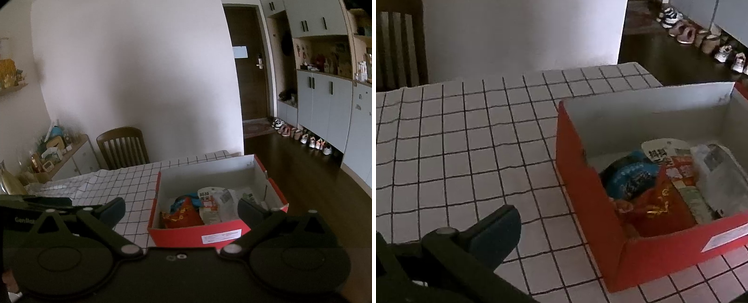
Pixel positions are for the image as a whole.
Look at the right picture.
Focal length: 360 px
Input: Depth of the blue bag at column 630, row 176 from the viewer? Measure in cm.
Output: around 39.7cm
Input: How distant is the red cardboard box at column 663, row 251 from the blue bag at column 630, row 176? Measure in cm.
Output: around 10.8cm
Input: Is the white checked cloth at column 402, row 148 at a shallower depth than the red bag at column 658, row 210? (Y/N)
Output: N
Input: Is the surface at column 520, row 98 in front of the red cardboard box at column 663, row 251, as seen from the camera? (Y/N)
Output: N
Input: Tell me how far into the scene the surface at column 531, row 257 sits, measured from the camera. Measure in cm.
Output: around 39.2cm
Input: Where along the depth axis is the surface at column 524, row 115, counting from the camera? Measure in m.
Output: around 0.576m
